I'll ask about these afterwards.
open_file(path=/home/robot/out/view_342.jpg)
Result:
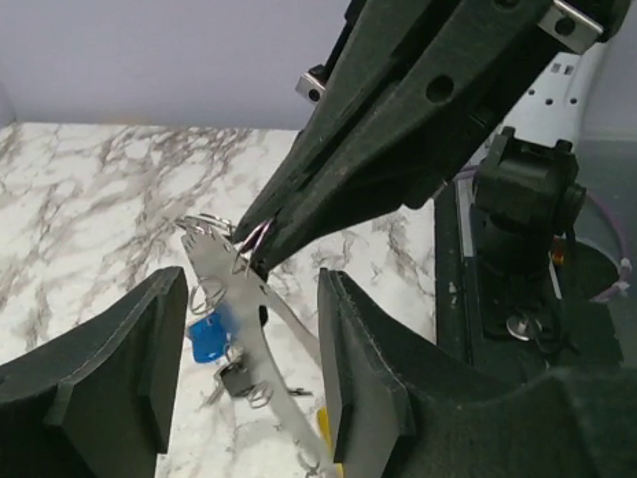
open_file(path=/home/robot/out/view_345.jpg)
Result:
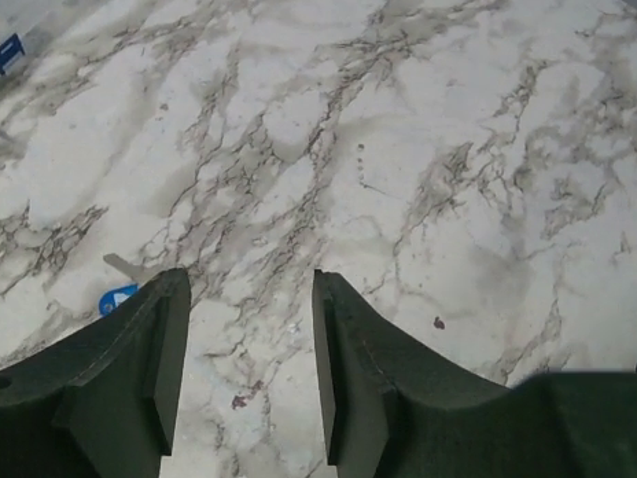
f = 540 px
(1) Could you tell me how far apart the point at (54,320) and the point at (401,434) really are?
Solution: About 34.4 cm.
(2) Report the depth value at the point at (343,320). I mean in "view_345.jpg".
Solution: About 10.8 cm.
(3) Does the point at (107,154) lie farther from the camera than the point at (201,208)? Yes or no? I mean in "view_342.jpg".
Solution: Yes.
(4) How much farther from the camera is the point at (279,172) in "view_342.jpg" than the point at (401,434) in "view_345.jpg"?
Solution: 11.9 cm.
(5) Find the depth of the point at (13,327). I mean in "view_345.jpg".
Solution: About 34.0 cm.
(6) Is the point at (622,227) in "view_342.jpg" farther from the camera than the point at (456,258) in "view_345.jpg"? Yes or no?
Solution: Yes.
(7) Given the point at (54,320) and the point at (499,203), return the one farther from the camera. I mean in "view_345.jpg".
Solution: The point at (499,203).
